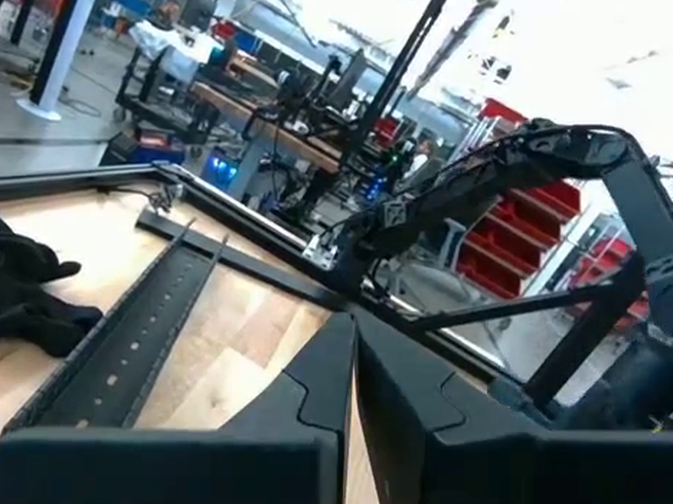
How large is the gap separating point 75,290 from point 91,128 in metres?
3.231

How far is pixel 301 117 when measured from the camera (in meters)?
1.964

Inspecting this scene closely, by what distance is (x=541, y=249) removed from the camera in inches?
125.57

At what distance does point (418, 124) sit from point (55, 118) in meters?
2.702

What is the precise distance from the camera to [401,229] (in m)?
0.709

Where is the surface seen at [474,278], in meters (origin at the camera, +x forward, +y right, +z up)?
(3.293, 0.948, -0.185)

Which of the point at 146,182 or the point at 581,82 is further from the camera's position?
the point at 581,82

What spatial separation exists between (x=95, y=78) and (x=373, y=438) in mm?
4152

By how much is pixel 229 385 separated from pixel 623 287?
0.585 m

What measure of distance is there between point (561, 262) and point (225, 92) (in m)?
2.825

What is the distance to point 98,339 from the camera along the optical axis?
33.7 cm

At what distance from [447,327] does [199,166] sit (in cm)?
174.8

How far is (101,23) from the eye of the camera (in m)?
3.591

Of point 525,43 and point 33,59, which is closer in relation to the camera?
point 33,59

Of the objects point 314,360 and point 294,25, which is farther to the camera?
point 294,25

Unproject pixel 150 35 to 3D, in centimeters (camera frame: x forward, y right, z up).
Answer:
(268.4, -110.2, 128.3)

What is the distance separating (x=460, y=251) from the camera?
3.274 meters

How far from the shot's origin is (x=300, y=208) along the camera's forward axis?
83.43 inches

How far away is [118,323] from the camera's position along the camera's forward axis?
1.253 ft

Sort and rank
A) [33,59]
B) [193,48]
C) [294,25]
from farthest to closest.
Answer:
1. [294,25]
2. [33,59]
3. [193,48]

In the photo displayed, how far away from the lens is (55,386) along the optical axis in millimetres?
283

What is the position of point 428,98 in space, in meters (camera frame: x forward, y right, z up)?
(4.006, 0.772, 1.298)

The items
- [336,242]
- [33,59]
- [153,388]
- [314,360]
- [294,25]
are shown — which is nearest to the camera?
[314,360]
